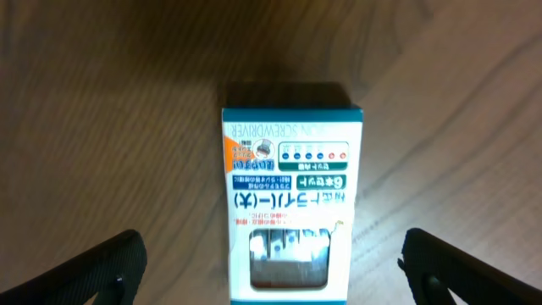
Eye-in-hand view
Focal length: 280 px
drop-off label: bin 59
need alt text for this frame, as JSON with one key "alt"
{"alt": "Boxed screwdriver set seen upside down on a brown wooden surface between two black gripper fingers"}
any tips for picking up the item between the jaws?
Grip gently by its long sides
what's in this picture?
A small white and teal package with upside-down Japanese text lies on a dark brown wood-grain surface, with two black gripper fingers at the bottom edge.
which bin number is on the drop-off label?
Bin 59
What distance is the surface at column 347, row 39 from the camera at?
15.3cm.
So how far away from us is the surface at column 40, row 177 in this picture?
17.8cm.
